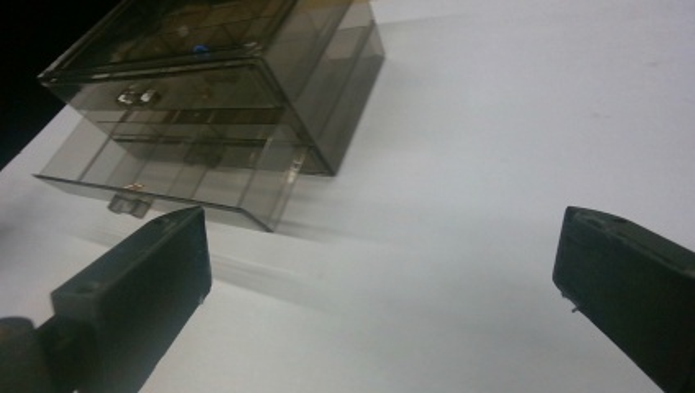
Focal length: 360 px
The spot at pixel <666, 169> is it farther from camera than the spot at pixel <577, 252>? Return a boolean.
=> true
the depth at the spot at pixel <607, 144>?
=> approx. 20.2 centimetres
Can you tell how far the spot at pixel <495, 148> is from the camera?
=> approx. 22.6 centimetres
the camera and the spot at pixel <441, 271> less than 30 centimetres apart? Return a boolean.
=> true
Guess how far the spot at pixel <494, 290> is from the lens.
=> approx. 17.9 centimetres
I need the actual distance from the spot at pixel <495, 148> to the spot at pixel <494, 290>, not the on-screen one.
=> approx. 9.3 centimetres
